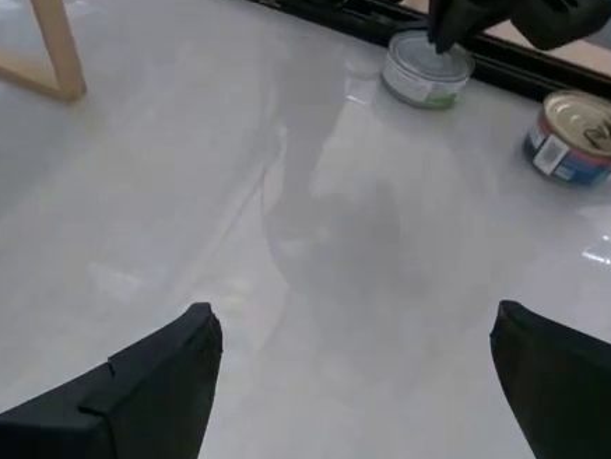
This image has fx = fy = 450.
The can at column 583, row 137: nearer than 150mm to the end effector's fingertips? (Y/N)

N

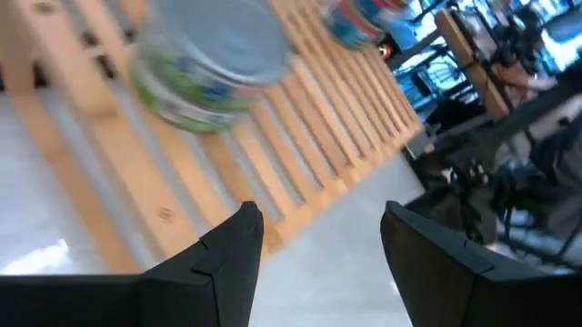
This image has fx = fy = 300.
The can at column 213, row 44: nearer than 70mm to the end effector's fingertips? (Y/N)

N

